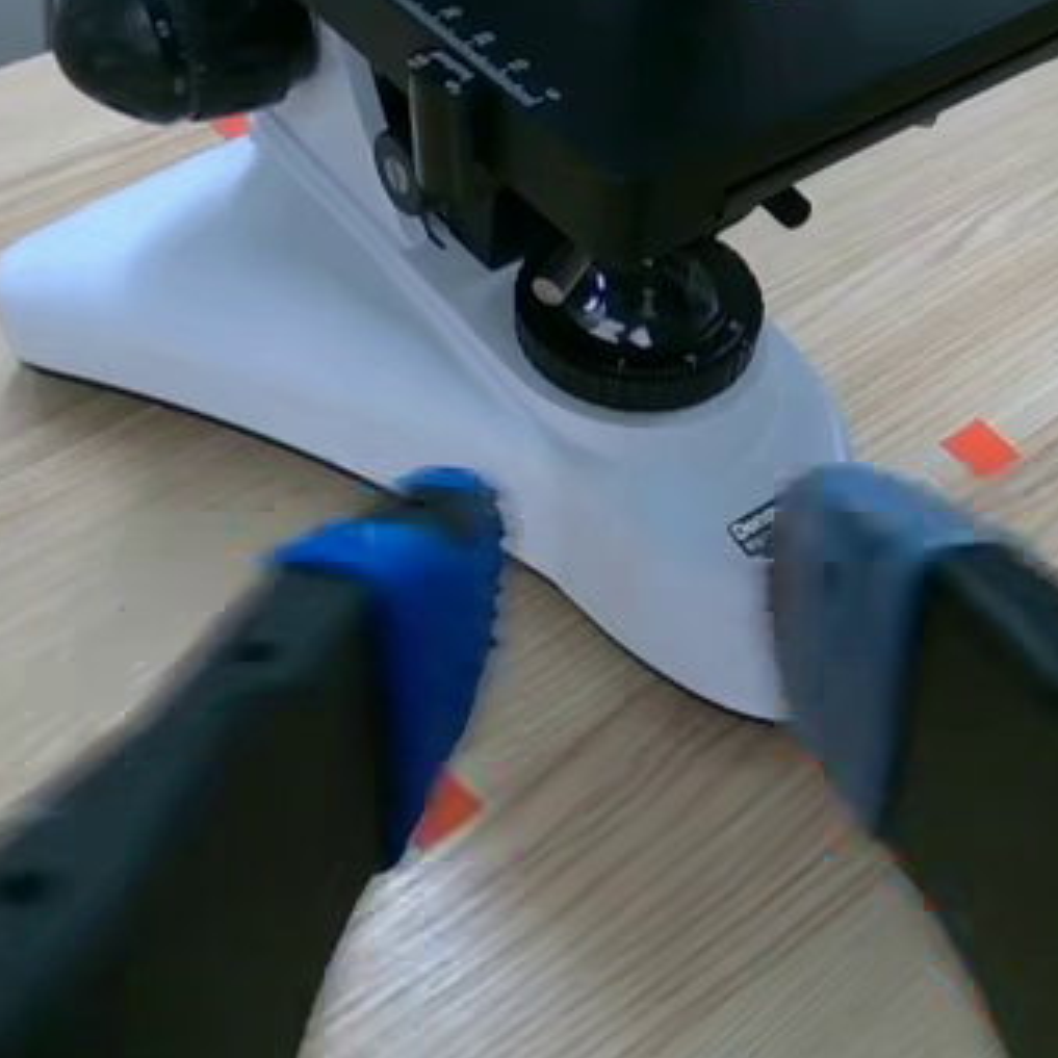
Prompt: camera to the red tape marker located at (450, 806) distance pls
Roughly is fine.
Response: About 32 centimetres

